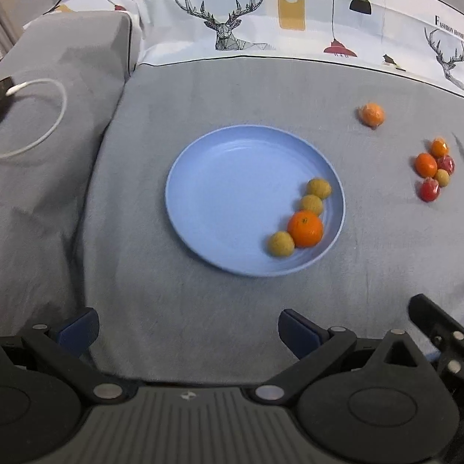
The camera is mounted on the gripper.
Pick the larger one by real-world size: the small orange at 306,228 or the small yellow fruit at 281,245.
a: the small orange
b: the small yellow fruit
a
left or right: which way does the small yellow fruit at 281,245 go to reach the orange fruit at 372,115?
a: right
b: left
a
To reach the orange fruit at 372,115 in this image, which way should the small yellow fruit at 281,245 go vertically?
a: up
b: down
a
